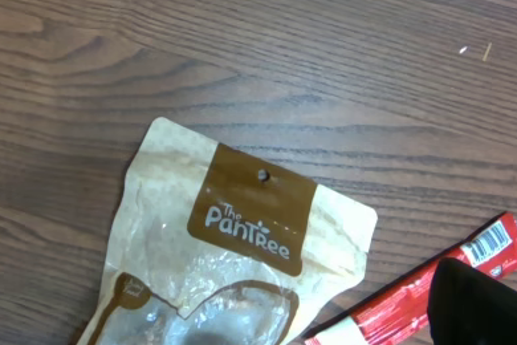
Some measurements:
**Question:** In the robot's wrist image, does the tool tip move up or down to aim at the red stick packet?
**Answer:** Down.

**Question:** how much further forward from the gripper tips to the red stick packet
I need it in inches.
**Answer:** Roughly 4.6 inches.

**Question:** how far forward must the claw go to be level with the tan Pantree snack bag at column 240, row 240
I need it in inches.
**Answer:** Roughly 4.8 inches.

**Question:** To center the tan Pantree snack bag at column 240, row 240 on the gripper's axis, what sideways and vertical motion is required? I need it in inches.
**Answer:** 1.0 inches right, 3.7 inches down.

